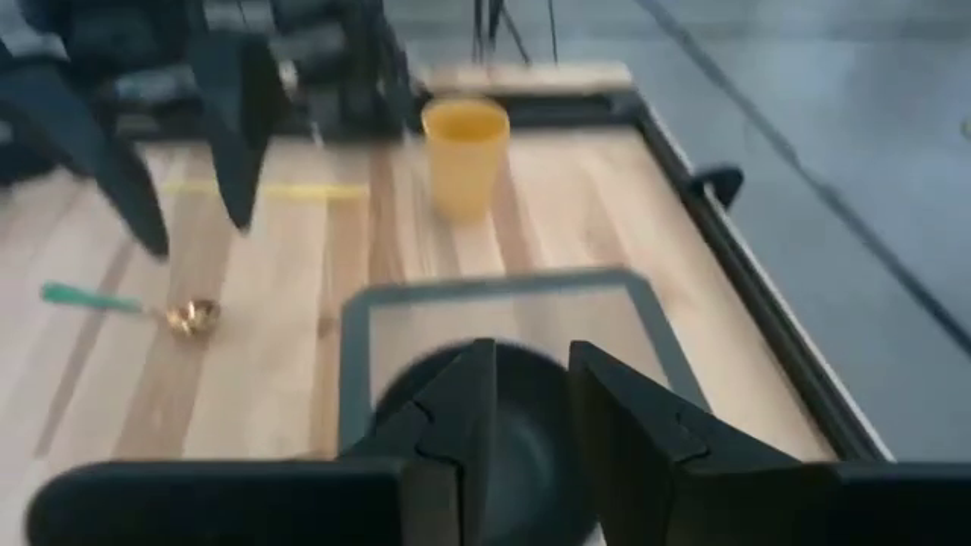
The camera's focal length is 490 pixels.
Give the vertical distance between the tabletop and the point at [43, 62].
25.4 centimetres
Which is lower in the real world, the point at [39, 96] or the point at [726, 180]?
the point at [726, 180]
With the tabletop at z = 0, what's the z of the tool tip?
26.0 centimetres
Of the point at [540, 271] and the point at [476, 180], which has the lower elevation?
the point at [540, 271]
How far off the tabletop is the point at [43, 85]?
25.1 centimetres
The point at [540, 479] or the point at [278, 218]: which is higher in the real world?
the point at [540, 479]
